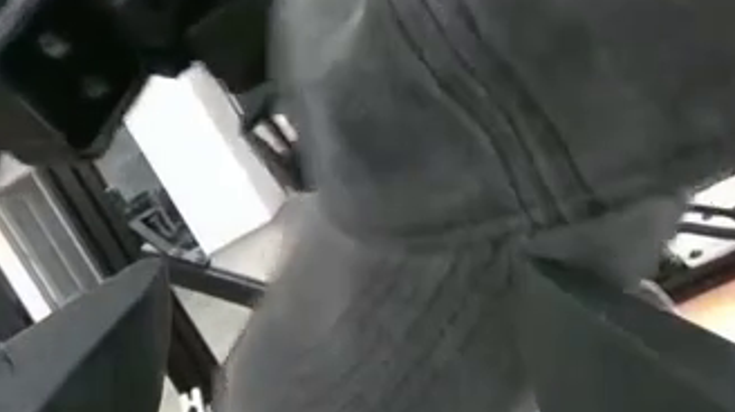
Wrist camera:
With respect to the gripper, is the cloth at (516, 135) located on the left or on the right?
right
